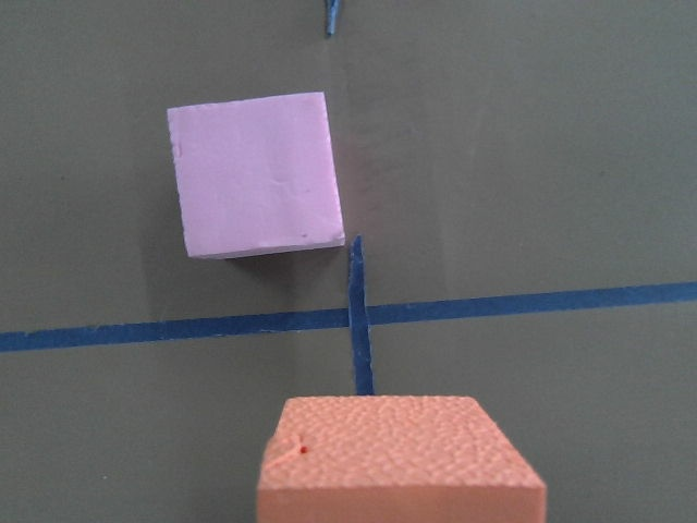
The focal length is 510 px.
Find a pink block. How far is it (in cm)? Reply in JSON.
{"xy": [253, 158], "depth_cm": 19.8}
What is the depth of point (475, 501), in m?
0.093
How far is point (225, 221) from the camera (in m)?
0.197
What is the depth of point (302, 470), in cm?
9.9
